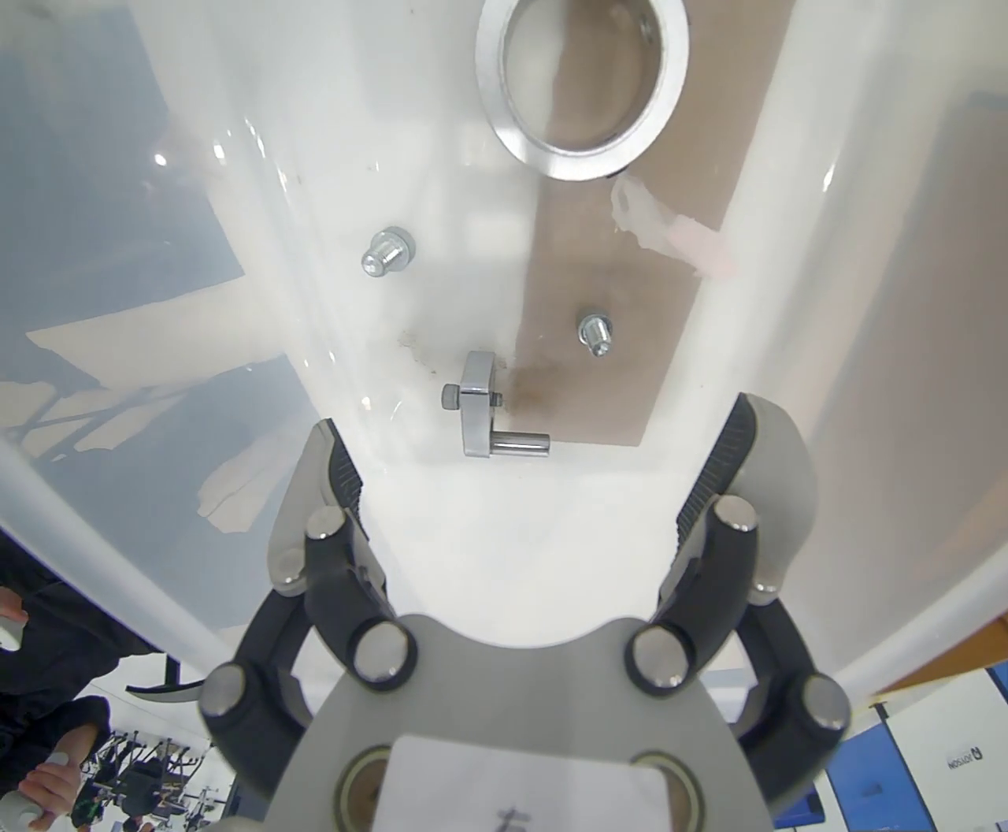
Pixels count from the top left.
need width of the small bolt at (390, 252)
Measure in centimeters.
1.3 cm
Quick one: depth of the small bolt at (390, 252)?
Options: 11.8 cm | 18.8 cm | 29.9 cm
11.8 cm
